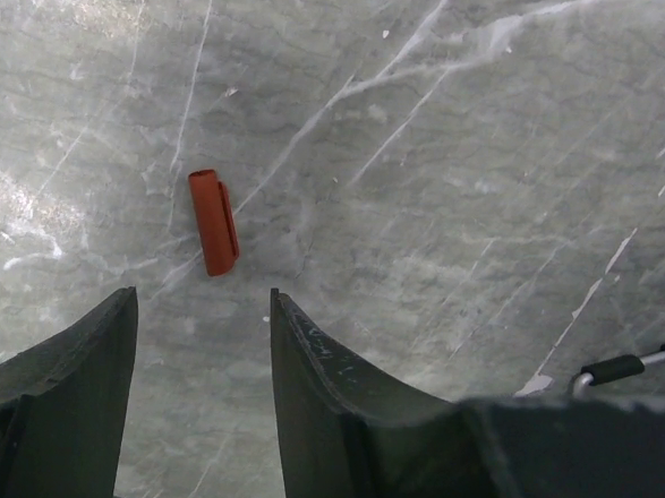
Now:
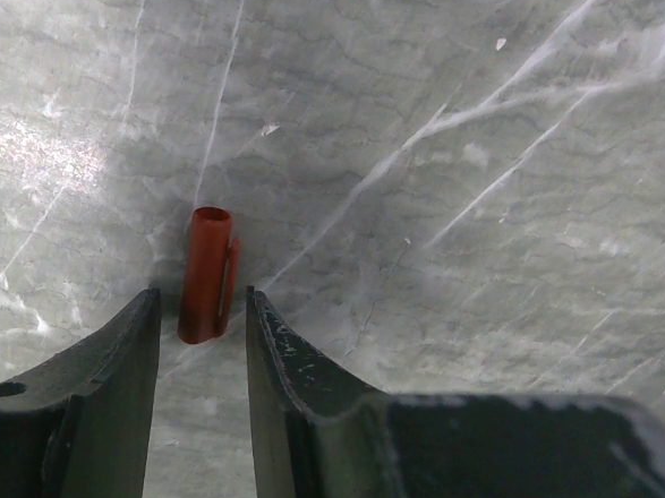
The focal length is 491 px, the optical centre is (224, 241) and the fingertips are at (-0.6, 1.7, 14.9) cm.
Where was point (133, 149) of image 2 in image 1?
[133, 105]
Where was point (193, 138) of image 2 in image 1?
[176, 97]
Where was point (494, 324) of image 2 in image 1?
[406, 250]
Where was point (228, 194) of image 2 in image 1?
[202, 140]
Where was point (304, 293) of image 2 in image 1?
[261, 222]
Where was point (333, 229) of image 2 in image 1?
[280, 169]
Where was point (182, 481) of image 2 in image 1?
[166, 401]
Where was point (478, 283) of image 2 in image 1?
[391, 215]
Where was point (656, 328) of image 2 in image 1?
[526, 255]
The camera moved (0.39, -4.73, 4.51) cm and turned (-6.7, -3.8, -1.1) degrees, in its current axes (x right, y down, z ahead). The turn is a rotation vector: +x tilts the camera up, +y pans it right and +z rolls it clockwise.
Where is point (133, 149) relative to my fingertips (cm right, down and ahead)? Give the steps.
In image 1: (133, 105)
Lens distortion: small
Corrected for the turn = (133, 105) rotated by (6.7, 3.8, 1.1) degrees = (167, 41)
Shift in y = 41 - 149 = -108 px
Pixels from centre = 41 - 241 = -200 px
Depth = (focal length * move down - pixels from centre * move ahead) / shift = (491 * (-4.73) - (-200) * 4.51) / (-108) = (-2322.43 - (-902)) / (-108) = -1420.43 / (-108) = 13.2 cm
Right of the camera = (x - centre x) * depth / focal length = (133 - 224) * 13.2 / 491 = -2.4 cm
Down from the camera = (y - centre y) * depth / focal length = (149 - 241) * 13.2 / 491 = -2.5 cm
Offset = (right, down, depth) - fingertips = (-2.4, -2.5, 13.2) - (-0.6, 1.7, 14.9) = (-1.8, -4.2, -1.7) cm
Would closing now pinch that exact spot? no
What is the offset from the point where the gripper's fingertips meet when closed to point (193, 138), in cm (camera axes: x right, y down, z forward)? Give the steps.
In image 1: (176, 97)
Lens distortion: small
Corrected for the turn = (176, 97) rotated by (6.7, 3.8, 1.1) degrees = (211, 32)
Shift in y = 32 - 138 = -106 px
Pixels from centre = 32 - 241 = -209 px
Depth = (focal length * move down - pixels from centre * move ahead) / shift = (491 * (-4.73) - (-209) * 4.51) / (-106) = (-2322.43 - (-942.59)) / (-106) = -1379.84 / (-106) = 13.0 cm
Right of the camera = (x - centre x) * depth / focal length = (193 - 224) * 13.0 / 491 = -0.8 cm
Down from the camera = (y - centre y) * depth / focal length = (138 - 241) * 13.0 / 491 = -2.7 cm
Offset = (right, down, depth) - fingertips = (-0.8, -2.7, 13.0) - (-0.6, 1.7, 14.9) = (-0.2, -4.4, -1.9) cm
Would closing now pinch that exact spot? no
